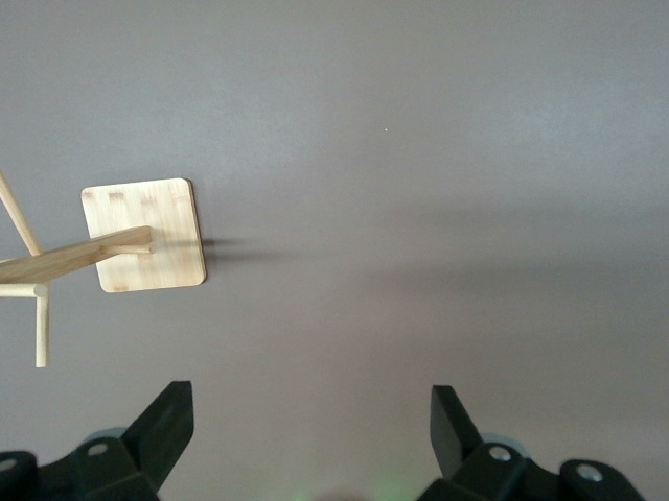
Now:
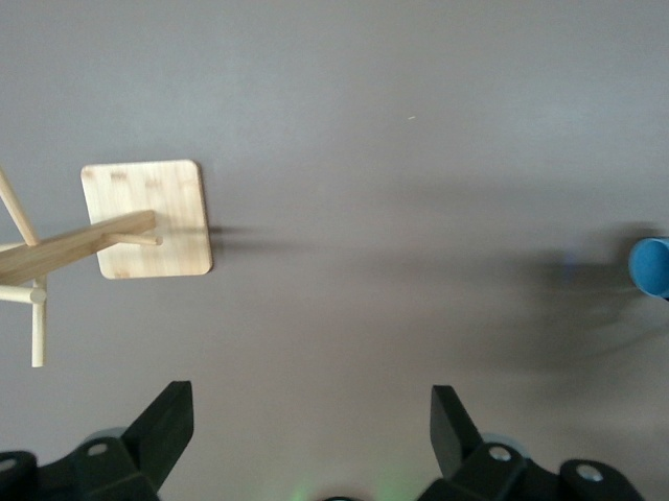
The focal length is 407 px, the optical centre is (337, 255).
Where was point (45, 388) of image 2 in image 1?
[49, 402]
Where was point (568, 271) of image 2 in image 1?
[544, 268]
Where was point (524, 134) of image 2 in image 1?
[492, 140]
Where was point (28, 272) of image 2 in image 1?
[32, 279]
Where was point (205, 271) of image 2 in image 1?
[199, 282]
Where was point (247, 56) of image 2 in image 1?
[231, 81]
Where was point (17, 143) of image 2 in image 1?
[22, 169]
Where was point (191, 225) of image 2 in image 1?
[185, 239]
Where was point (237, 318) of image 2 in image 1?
[231, 326]
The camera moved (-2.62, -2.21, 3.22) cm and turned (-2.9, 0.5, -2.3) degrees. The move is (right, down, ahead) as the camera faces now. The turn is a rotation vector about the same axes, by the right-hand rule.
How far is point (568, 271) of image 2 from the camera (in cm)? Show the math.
Same point in image 1: (544, 268)
Lens distortion: small
Corrected for the turn = (544, 268) rotated by (2.9, -0.5, 2.3) degrees = (539, 256)
Disparity in x = 539 - 568 = -29 px
Pixels from centre = 539 - 337 = 202 px
Depth = (focal length * move right - pixels from centre * move ahead) / disparity = (407 * (-2.62) - 202 * 3.22) / (-29) = (-1066.34 - 650.44) / (-29) = -1716.78 / (-29) = 59.2 cm
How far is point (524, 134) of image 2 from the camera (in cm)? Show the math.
Same point in image 1: (492, 140)
Lens distortion: small
Corrected for the turn = (492, 140) rotated by (2.9, -0.5, 2.3) degrees = (495, 124)
Disparity in x = 495 - 524 = -29 px
Pixels from centre = 495 - 337 = 158 px
Depth = (focal length * move right - pixels from centre * move ahead) / disparity = (407 * (-2.62) - 158 * 3.22) / (-29) = (-1066.34 - 508.76) / (-29) = -1575.1 / (-29) = 54.3 cm
